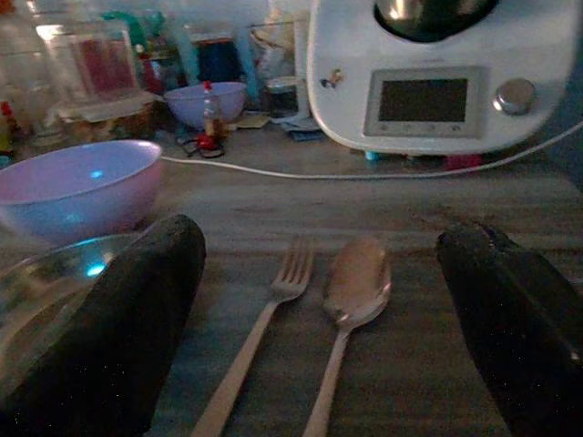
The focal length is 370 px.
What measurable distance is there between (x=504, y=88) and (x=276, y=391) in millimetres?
360

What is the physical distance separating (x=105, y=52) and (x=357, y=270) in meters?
0.601

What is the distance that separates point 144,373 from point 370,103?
1.319 feet

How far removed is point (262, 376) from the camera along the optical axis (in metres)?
0.194

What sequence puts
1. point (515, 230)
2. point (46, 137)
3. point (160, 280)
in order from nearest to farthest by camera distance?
point (160, 280)
point (515, 230)
point (46, 137)

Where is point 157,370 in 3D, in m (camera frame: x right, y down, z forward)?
(-0.027, 0.031, 0.073)

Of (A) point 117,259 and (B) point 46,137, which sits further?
(B) point 46,137

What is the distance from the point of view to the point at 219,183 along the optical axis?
1.438 ft

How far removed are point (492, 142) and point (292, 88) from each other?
0.340 metres

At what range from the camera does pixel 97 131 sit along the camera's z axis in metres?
0.578

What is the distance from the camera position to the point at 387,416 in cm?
16.8

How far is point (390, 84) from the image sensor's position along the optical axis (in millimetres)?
418

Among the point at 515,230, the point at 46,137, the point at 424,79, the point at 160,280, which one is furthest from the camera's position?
the point at 46,137

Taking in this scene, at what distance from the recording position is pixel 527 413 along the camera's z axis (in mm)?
67

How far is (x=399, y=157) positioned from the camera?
1.469 ft

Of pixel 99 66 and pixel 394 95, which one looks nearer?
pixel 394 95

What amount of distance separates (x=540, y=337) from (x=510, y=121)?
1.211ft

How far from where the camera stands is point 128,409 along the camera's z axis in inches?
2.55

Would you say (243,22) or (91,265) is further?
(243,22)

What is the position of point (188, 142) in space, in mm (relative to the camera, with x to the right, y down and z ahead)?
(-165, -116, 590)

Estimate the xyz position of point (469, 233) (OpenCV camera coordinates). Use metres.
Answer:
(0.043, 0.004, 0.089)

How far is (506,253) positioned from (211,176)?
41.3cm

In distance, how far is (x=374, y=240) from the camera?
0.911 feet
